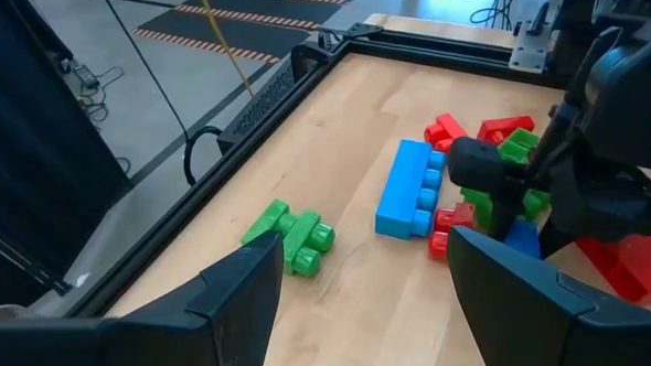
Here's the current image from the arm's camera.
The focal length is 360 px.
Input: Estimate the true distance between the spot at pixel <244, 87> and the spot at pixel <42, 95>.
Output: approximately 46.8in
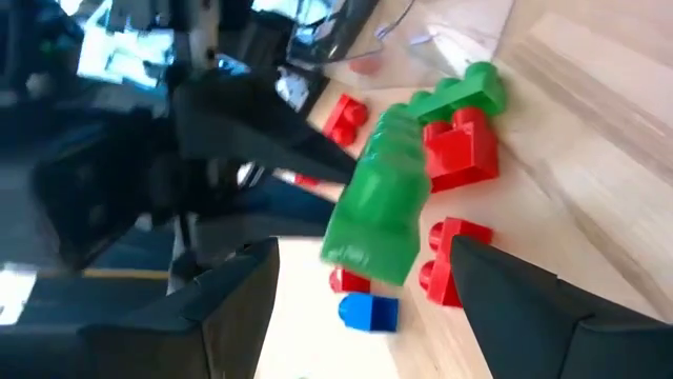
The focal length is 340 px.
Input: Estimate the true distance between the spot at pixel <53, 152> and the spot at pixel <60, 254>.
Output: approximately 1.5in
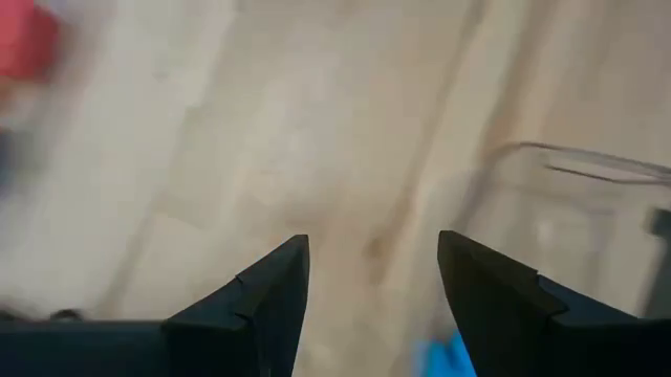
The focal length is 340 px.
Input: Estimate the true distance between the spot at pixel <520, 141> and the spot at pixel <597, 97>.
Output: approximately 3.2in
